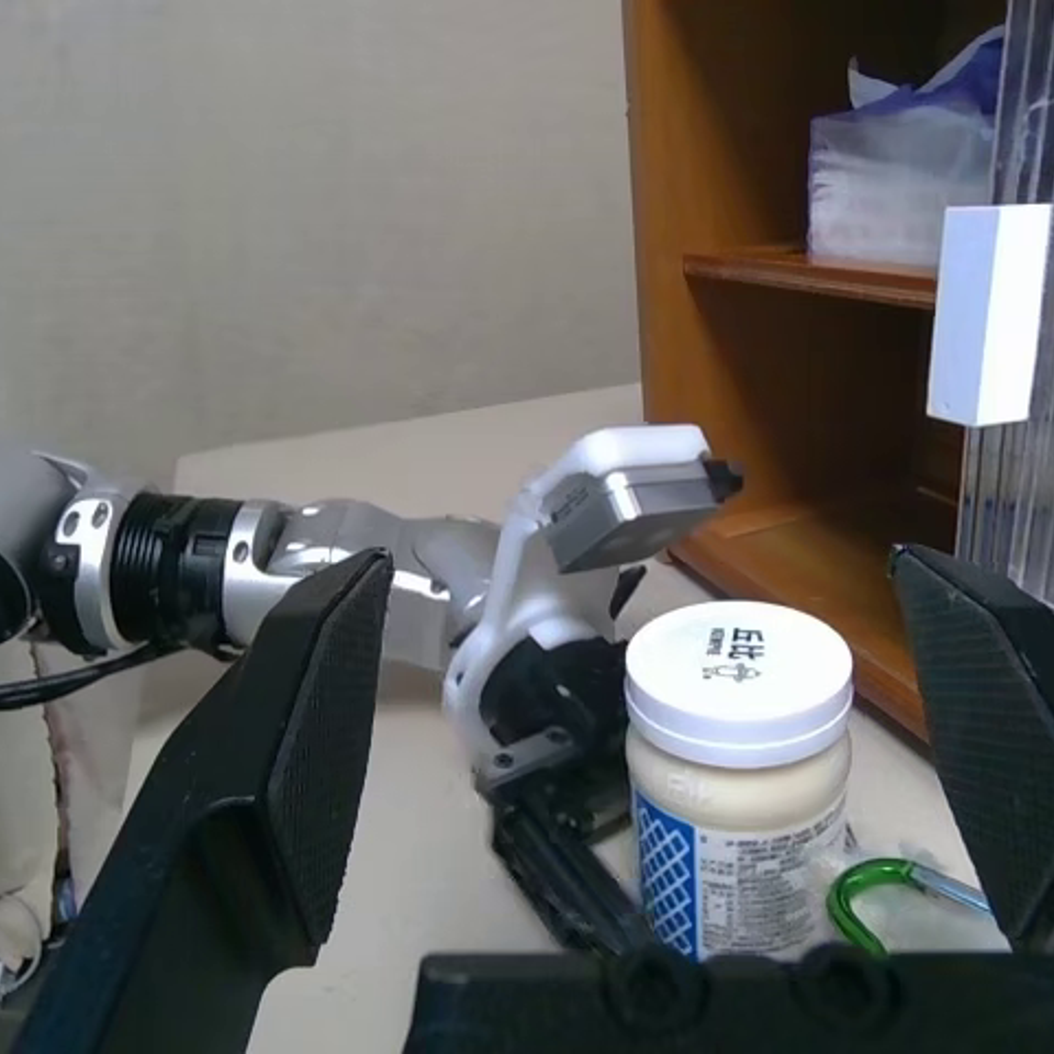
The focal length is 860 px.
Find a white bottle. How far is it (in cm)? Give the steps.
Pixel: (738, 681)
Endpoints: (631, 780), (844, 780)
Span in pixels = 844 - 631 = 213 px
Real span ≈ 5.1 cm
Depth = focal length * real span / span in pixels = 860 * 5.1 / 213 = 20.6 cm
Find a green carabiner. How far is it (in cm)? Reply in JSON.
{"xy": [864, 877], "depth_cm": 23.4}
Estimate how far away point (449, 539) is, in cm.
32.0
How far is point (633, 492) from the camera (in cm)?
22.5
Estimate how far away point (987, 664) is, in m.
0.086
